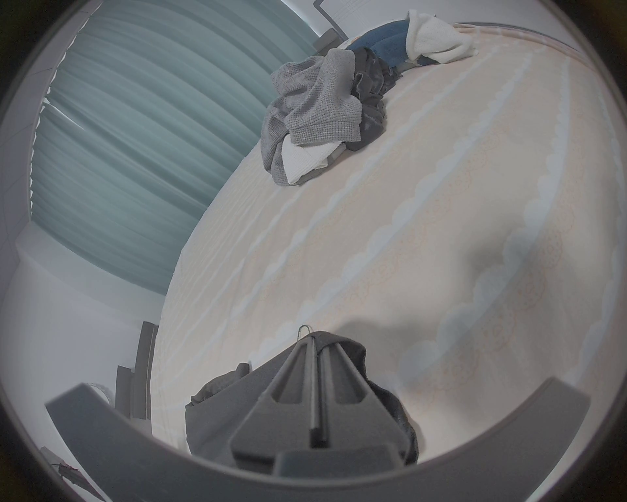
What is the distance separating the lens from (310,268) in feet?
0.513

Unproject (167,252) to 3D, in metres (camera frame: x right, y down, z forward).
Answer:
(-1.638, 0.015, 1.534)

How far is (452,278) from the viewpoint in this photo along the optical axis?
3.13 inches

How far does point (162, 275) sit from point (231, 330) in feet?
7.672

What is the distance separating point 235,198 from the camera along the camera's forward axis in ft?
1.703

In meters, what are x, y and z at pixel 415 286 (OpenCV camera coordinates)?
(0.062, 0.021, 0.093)

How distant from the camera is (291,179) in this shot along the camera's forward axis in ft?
0.747

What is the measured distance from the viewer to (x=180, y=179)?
1.141m

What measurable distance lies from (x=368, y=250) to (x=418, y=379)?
9.1 cm

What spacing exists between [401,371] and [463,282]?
6.0cm

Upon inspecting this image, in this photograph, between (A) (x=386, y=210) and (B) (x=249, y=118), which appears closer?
(A) (x=386, y=210)

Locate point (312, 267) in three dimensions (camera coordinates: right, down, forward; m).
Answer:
(-0.001, 0.015, 0.155)

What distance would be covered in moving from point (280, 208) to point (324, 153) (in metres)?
0.106

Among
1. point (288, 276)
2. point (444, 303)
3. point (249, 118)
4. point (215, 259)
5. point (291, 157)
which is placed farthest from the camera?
point (249, 118)

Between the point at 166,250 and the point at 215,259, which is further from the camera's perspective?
the point at 166,250

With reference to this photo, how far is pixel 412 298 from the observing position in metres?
0.091

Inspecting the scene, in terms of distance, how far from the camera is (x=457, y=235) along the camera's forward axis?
85 millimetres

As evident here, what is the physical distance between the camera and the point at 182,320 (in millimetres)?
402

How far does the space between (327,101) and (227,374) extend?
32.6 centimetres

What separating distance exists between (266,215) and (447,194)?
0.249m

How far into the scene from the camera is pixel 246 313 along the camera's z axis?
0.638ft

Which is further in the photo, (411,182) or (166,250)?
(166,250)

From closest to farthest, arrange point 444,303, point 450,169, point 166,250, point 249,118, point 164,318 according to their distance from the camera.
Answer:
point 444,303 < point 450,169 < point 164,318 < point 249,118 < point 166,250
